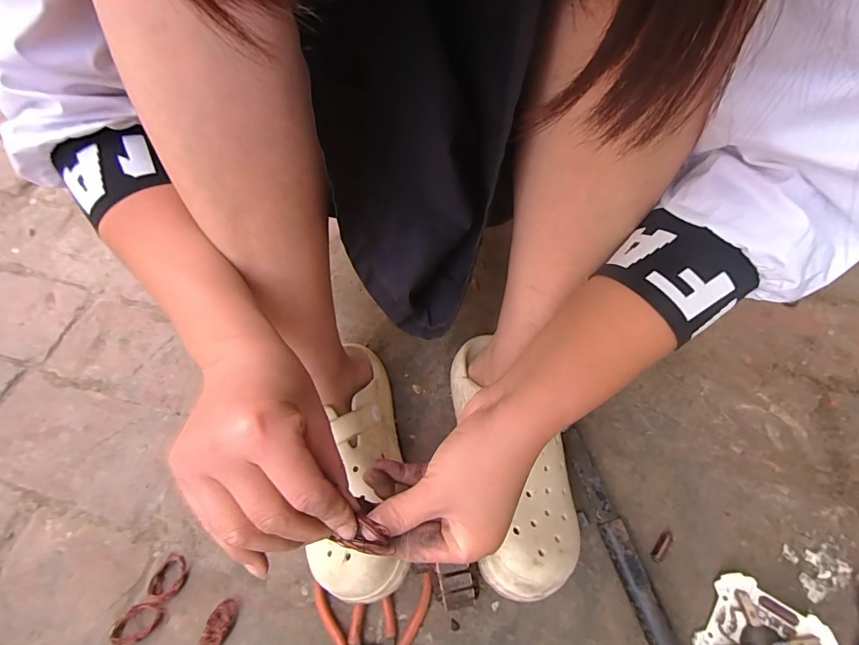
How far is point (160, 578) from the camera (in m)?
0.390
